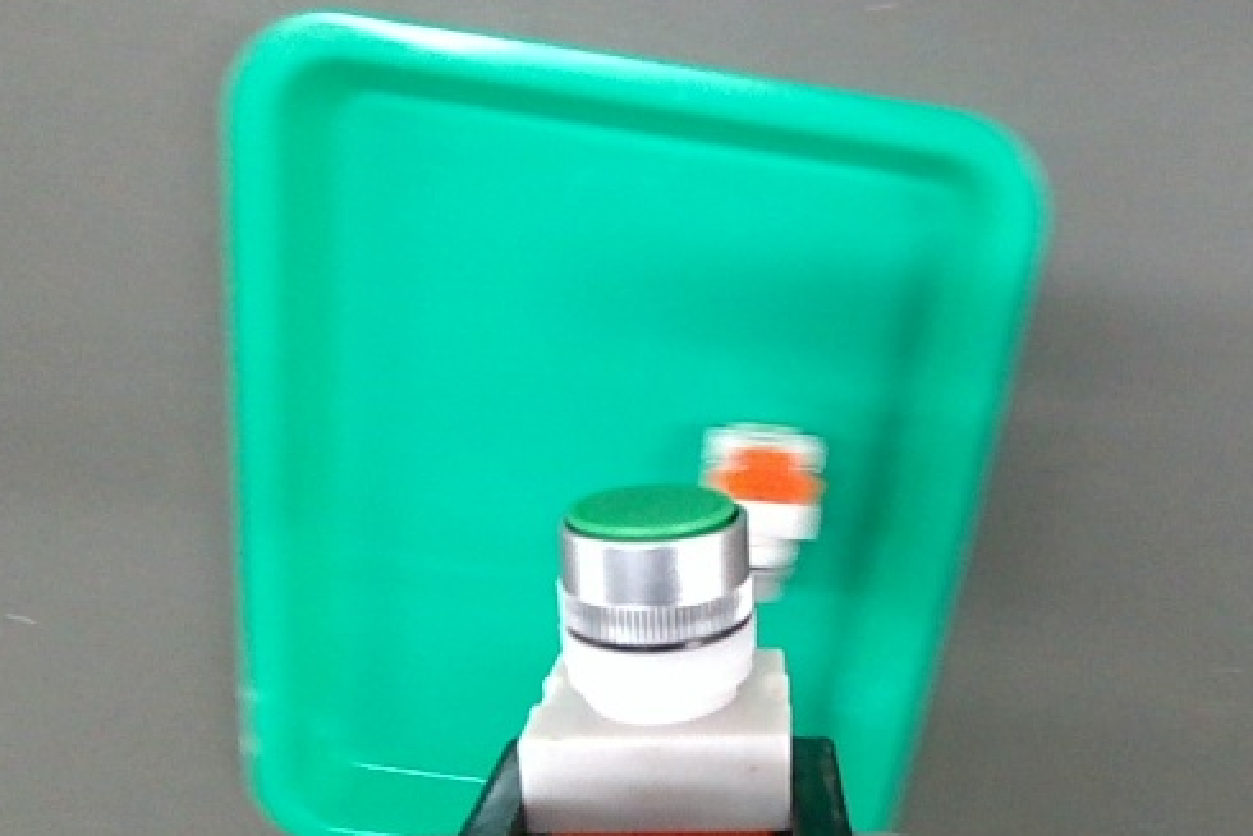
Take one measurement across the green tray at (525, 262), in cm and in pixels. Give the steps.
True span: about 26.8 cm
Edge pixels: (237, 434), (996, 418)
Span in pixels = sqrt((996 - 237)^2 + (434 - 418)^2) = 759 px
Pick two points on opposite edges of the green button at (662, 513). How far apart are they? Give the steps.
True span: about 2.5 cm
Edge pixels: (568, 513), (735, 513)
Span in pixels = 735 - 568 = 167 px
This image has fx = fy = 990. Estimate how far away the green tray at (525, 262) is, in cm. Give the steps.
Distance = focal length * true span / span in pixels = 990 * 26.8 / 759 = 35.0 cm
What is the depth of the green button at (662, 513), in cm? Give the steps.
Distance = focal length * true span / span in pixels = 990 * 2.5 / 167 = 14.8 cm
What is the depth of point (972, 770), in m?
0.440
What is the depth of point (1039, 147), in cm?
34.1
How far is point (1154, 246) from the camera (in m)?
0.354
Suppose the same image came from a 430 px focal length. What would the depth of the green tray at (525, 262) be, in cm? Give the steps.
Distance = focal length * true span / span in pixels = 430 * 26.8 / 759 = 15.2 cm
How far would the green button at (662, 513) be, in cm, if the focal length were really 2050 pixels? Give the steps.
Distance = focal length * true span / span in pixels = 2050 * 2.5 / 167 = 30.7 cm
